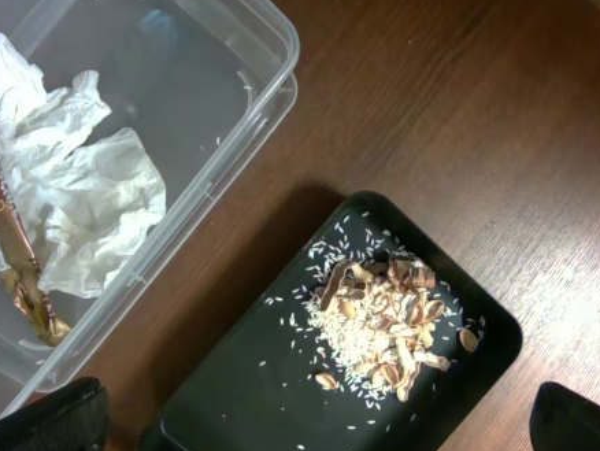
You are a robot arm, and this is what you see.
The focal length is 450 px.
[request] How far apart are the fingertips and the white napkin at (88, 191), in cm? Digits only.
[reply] 29
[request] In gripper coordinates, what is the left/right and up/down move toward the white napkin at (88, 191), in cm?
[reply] left by 17 / down by 3
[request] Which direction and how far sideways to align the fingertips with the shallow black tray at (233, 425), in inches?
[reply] left by 3
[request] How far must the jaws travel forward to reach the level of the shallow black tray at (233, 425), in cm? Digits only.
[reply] 20
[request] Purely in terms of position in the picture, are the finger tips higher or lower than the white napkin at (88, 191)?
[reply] lower
